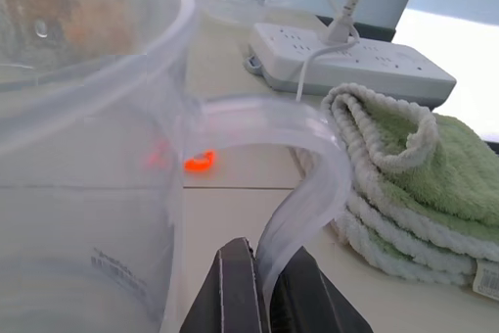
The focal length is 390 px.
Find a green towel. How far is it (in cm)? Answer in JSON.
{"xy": [434, 205], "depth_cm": 20.2}
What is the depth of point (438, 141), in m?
0.209
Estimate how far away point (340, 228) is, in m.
0.205
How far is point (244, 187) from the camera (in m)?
0.230
